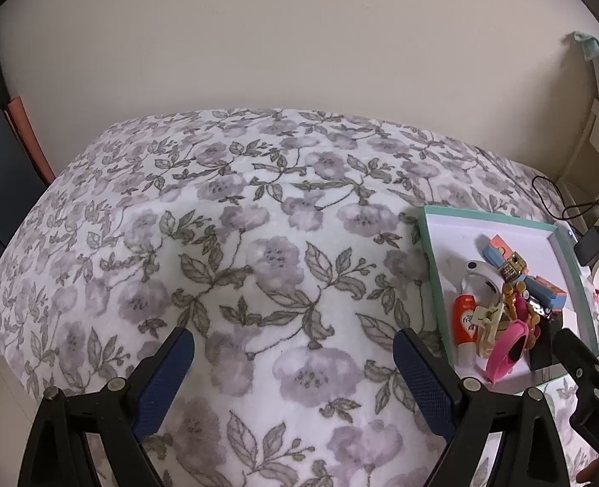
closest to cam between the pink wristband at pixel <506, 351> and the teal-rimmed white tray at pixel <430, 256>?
The pink wristband.
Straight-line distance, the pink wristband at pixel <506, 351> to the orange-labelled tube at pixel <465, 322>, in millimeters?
About 55 mm.
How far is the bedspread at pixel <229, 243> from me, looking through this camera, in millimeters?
About 296 mm.
